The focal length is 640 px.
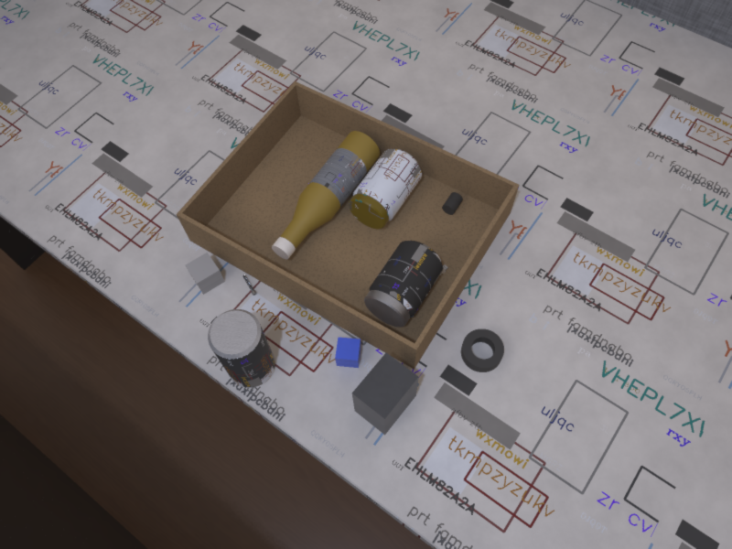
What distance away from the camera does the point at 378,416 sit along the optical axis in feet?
2.586

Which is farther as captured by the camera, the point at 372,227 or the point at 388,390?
the point at 372,227

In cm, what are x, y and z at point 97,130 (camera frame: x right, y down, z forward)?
(-46.1, -24.8, 110.1)

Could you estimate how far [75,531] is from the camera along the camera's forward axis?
1.041m

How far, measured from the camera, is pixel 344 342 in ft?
2.867

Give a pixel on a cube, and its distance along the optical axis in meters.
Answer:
(205, 273), 0.923 meters

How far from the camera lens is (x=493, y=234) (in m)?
0.945

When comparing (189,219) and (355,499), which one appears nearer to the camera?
(189,219)

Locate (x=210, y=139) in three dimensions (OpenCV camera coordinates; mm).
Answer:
(-263, -228, 1085)

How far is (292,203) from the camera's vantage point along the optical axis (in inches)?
40.00

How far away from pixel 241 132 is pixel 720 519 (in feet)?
2.944

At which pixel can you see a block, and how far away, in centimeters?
(385, 392), 78.9 centimeters

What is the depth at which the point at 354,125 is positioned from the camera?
1036 millimetres

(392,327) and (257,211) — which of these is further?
(257,211)

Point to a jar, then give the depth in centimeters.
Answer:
[385, 188], 94.1 centimeters

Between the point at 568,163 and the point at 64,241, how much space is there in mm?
810

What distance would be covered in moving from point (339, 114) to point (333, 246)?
0.223 meters

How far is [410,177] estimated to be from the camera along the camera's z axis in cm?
96.5

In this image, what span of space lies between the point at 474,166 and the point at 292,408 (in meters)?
0.438

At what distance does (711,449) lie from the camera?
32.45 inches
